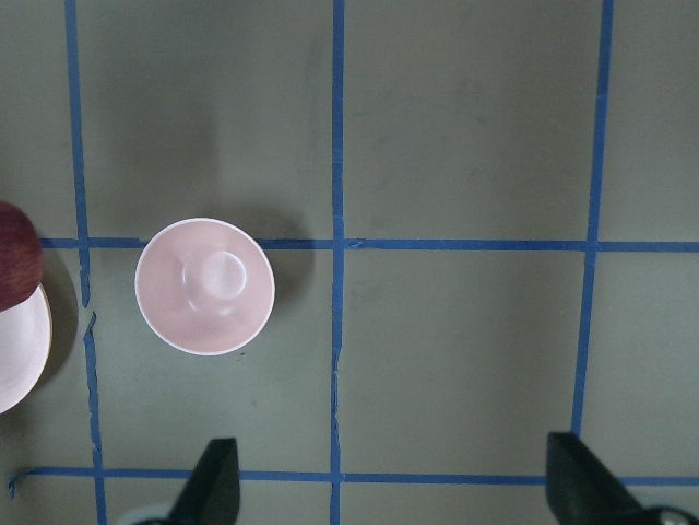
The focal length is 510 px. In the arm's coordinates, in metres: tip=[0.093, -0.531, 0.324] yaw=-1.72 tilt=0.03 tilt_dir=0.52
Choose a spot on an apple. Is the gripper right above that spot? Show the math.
Apple: at (20, 248)
Where the gripper would land: (373, 296)
Gap right in the image ≈ -0.238 m
Gap up in the image ≈ 0.059 m
Image right, in the arm's axes = (cos(yaw), sin(yaw)) = (cos(-1.72), sin(-1.72)) = (-0.149, -0.989)
Image up, in the arm's axes = (-sin(yaw), cos(yaw)) = (0.989, -0.149)
Move = gap right * image right + gap up * image up = -0.238 * (-0.149, -0.989) + 0.059 * (0.989, -0.149) = (0.094, 0.227) m
New position = tip + move = (0.093, -0.531) + (0.094, 0.227) = (0.187, -0.304) m
Length of the move = sqrt(0.094^2 + 0.227^2) = 0.246 m
Lined up (within 0.02 m)? 0.246 >= 0.02, so no
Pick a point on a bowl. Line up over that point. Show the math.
Bowl: at (204, 278)
Where the gripper would land: (373, 296)
Gap right in the image ≈ -0.162 m
Gap up in the image ≈ 0.021 m
Image right, in the arm's axes = (cos(yaw), sin(yaw)) = (cos(-1.72), sin(-1.72)) = (-0.149, -0.989)
Image up, in the arm's axes = (-sin(yaw), cos(yaw)) = (0.989, -0.149)
Move = gap right * image right + gap up * image up = -0.162 * (-0.149, -0.989) + 0.021 * (0.989, -0.149) = (0.045, 0.157) m
New position = tip + move = (0.093, -0.531) + (0.045, 0.157) = (0.138, -0.374) m
Length of the move = sqrt(0.045^2 + 0.157^2) = 0.163 m
Lined up to begin with (within 0.02 m)? 0.163 >= 0.02, so no
